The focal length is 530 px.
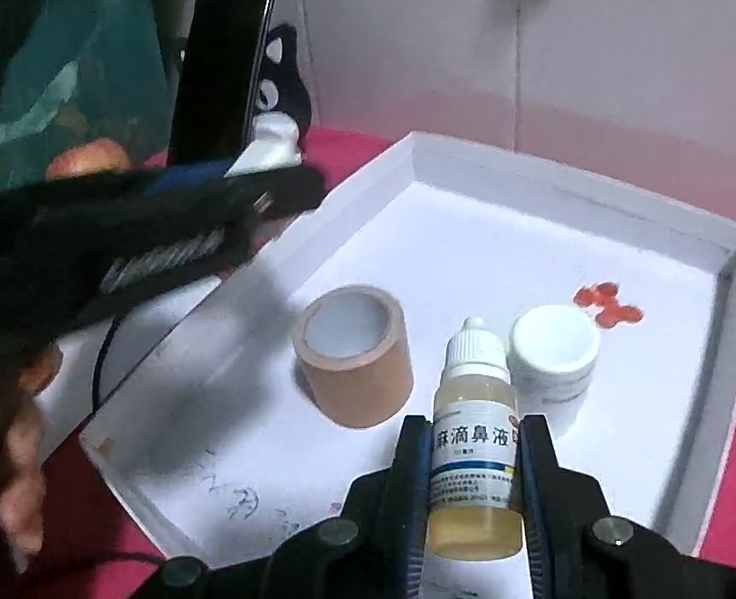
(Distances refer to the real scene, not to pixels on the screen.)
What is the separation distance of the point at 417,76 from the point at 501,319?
21.6cm

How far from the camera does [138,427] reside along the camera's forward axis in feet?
0.819

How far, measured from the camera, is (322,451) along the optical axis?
0.809 feet

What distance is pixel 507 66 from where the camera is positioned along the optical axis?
33.8 centimetres

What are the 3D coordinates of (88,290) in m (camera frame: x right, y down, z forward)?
(-0.056, -0.002, 0.095)

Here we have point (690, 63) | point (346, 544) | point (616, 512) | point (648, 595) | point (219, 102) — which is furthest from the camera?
point (219, 102)

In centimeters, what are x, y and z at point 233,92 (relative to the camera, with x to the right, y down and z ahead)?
(-10.7, -15.3, 36.9)

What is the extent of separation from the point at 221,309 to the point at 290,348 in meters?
0.045

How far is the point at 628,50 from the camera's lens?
27.9cm

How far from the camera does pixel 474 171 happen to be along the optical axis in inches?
13.91

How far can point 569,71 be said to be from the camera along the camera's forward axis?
0.314 m

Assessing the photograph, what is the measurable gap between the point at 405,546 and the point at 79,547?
239 mm

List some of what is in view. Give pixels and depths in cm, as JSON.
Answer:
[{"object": "tape roll", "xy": [355, 353], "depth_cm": 23.0}, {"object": "tray", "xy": [731, 314], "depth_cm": 23.9}, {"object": "white jar", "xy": [556, 357], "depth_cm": 19.1}]

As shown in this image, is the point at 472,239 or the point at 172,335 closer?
the point at 172,335

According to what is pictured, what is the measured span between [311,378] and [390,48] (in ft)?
0.918

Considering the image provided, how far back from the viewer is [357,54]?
0.407 m

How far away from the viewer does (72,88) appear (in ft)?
1.330

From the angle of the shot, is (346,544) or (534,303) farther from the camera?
(534,303)
